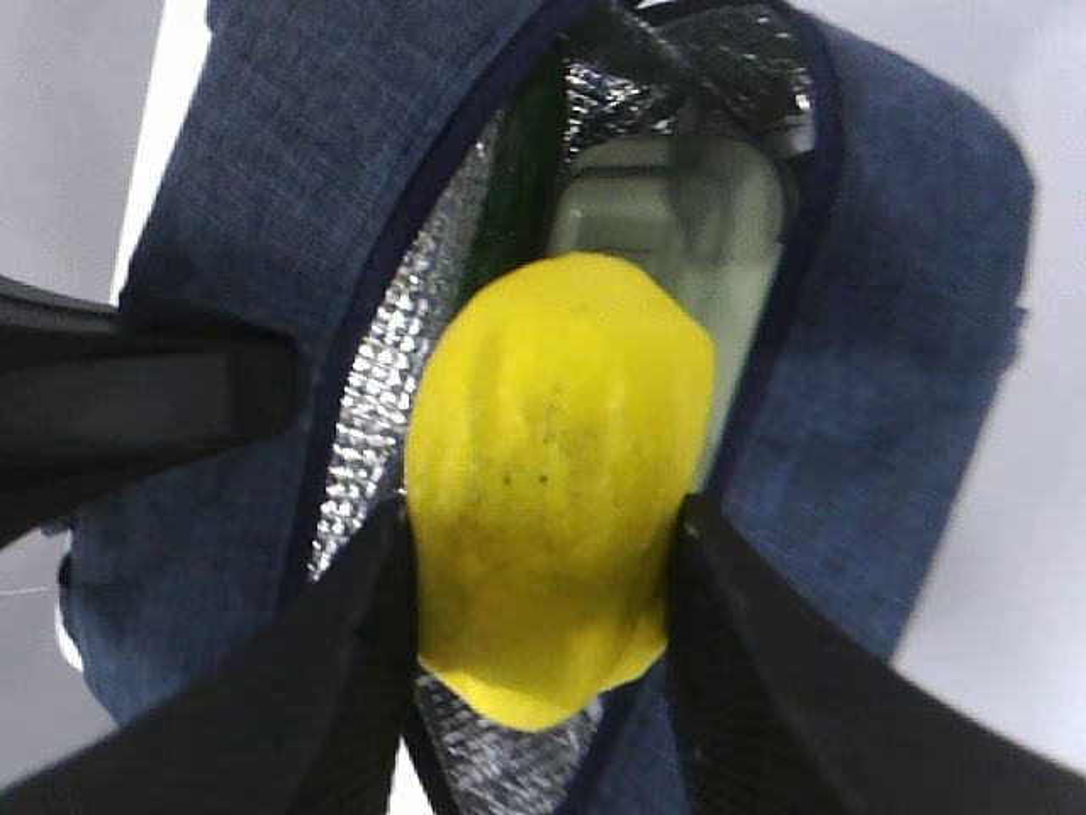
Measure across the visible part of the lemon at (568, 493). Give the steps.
True span ~ 3.7 cm
Edges: (404, 460), (676, 516)
Span in pixels = sqrt((676 - 404)**2 + (516 - 460)**2) = 278 px
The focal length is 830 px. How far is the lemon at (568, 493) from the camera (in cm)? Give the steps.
Distance from the camera = focal length * true span / span in pixels = 830 * 3.7 / 278 = 11.0 cm
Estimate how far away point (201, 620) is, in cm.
18.3
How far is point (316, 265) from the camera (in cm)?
16.8
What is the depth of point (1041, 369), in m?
0.25
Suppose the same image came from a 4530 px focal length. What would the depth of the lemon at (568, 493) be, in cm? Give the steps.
Distance from the camera = focal length * true span / span in pixels = 4530 * 3.7 / 278 = 60.3 cm
